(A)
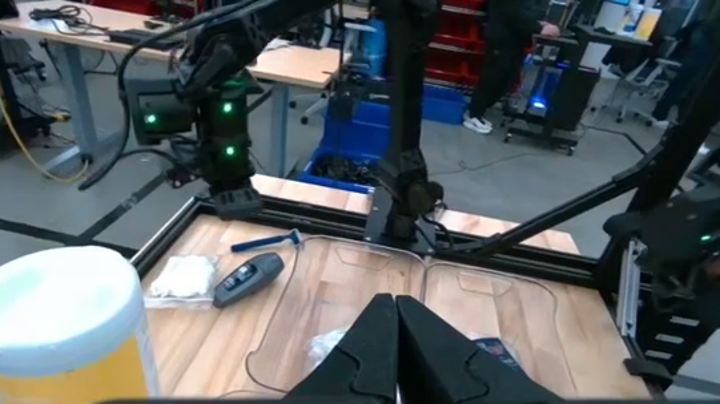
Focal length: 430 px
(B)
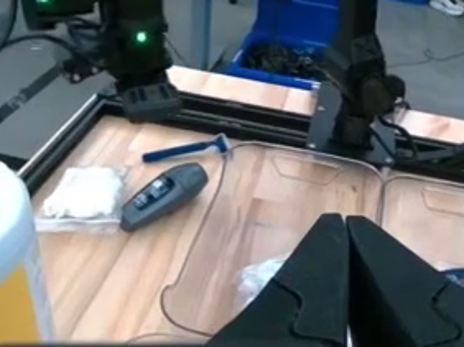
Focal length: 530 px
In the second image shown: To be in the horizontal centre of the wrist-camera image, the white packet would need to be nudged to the right.
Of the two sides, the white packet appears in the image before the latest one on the left.
